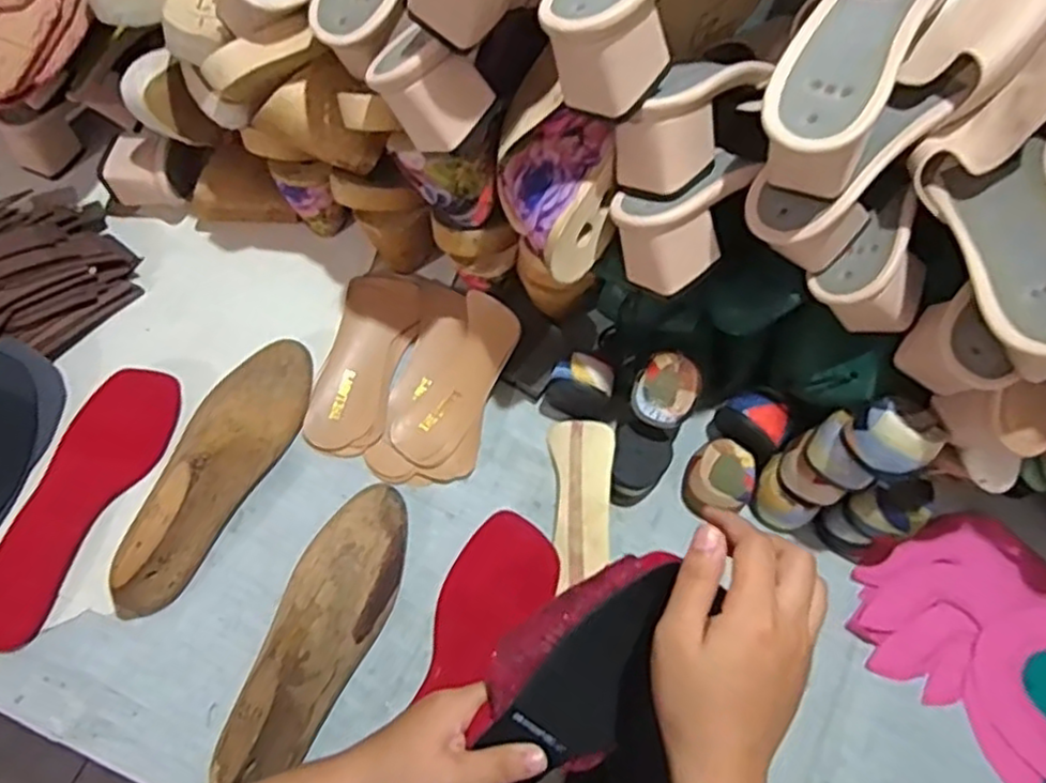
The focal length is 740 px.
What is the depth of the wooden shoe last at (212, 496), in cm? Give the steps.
Edge pixels: (304, 345), (113, 605)
Real size ≈ 24.8 cm
Apparent size = √((304 − 113)² + (605 − 345)²) = 323 px
Distance from the camera = focal length × real size ÷ apparent size = 740 × 24.8 ÷ 323 = 56.8 cm
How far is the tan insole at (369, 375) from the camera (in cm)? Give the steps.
Edge pixels: (394, 274), (334, 455)
Real size ≈ 16.6 cm
Apparent size = √((394 − 334)² + (455 − 274)²) = 191 px
Distance from the camera = focal length × real size ÷ apparent size = 740 × 16.6 ÷ 191 = 64.3 cm
